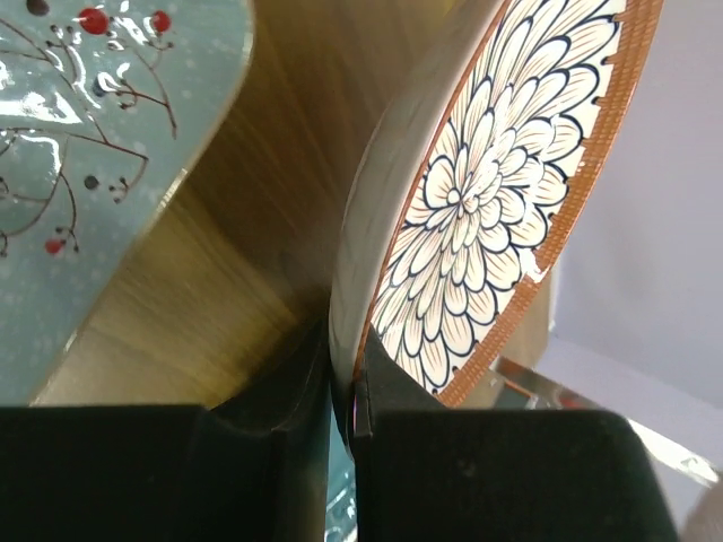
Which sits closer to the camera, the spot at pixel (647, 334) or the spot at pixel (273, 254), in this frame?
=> the spot at pixel (273, 254)
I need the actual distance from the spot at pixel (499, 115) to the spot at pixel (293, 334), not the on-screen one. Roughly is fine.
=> Approximately 6 inches.
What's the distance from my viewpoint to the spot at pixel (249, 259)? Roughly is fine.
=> It's roughly 7 inches from the lens.
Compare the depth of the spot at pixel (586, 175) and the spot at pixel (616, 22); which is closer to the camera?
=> That's the spot at pixel (616, 22).
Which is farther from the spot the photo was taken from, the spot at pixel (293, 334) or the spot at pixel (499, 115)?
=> The spot at pixel (293, 334) is further.
